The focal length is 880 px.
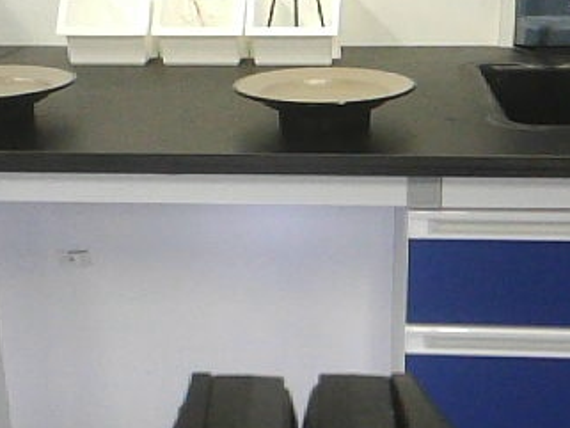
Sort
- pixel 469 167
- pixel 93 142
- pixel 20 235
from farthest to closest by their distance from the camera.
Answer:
pixel 20 235, pixel 93 142, pixel 469 167

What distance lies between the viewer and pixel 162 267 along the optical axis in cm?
144.0

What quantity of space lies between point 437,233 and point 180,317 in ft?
1.99

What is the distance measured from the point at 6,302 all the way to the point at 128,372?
0.772 feet

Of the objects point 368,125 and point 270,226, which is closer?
point 368,125

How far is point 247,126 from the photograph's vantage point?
1084 millimetres

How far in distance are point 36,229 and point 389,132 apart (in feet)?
2.21

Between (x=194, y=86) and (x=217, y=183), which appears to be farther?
(x=194, y=86)

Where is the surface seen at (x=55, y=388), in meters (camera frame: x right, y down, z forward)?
(-0.395, 0.301, 1.534)

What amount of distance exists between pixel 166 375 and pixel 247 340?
0.16 meters

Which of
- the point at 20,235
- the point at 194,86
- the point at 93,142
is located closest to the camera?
the point at 93,142

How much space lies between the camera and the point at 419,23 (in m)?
1.63

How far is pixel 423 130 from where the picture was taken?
1051 mm

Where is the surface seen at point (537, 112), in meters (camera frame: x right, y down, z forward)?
(0.414, -0.166, 1.436)

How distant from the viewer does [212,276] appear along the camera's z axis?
1.44 metres

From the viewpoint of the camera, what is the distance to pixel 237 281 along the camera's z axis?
143.6 cm

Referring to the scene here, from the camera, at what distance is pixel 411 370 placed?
3.456 feet

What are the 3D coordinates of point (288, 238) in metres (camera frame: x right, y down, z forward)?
(0.005, 0.040, 1.403)

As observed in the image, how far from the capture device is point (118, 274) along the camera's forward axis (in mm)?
1453

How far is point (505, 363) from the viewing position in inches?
40.87

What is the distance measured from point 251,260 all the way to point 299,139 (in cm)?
44.3

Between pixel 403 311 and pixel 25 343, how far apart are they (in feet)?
2.46

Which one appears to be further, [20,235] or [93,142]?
[20,235]
